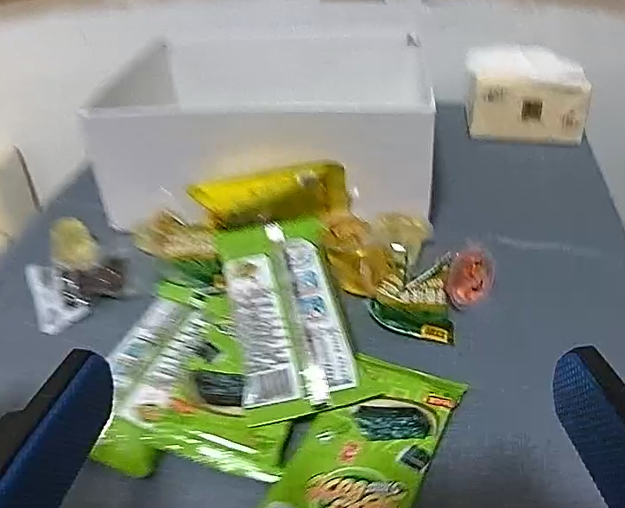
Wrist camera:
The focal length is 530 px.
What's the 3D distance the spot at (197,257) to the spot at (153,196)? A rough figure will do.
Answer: Just about 3 in.
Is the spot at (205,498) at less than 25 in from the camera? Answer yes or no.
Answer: yes
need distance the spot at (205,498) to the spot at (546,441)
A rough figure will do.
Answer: Just about 8 in.
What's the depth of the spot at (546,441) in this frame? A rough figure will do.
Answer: Somewhere near 11 in.
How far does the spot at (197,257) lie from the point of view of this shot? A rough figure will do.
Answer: Roughly 16 in.
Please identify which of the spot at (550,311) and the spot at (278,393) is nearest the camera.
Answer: The spot at (278,393) is closer to the camera.
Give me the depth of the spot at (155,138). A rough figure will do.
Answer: Estimated at 16 in.
